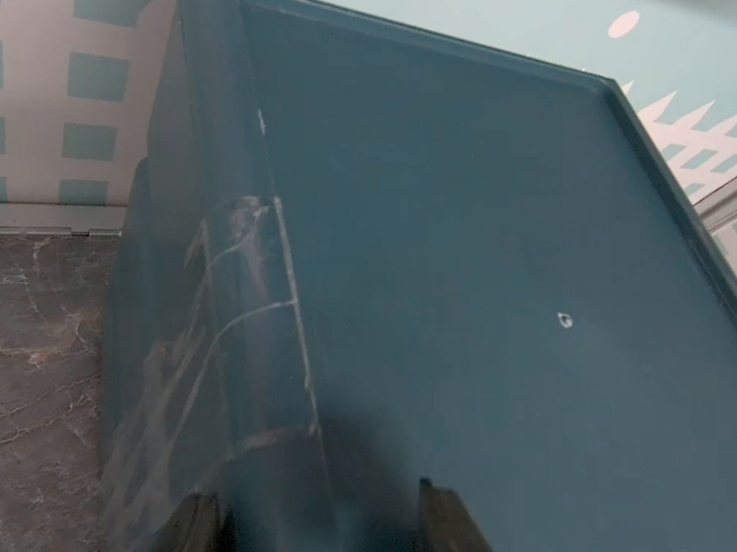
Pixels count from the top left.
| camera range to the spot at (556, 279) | 6.6 inches |
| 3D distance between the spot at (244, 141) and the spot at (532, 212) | 3.8 inches |
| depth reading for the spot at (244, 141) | 4.8 inches |
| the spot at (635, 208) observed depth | 8.2 inches |
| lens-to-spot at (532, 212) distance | 6.9 inches |
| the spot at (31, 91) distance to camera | 10.5 inches |
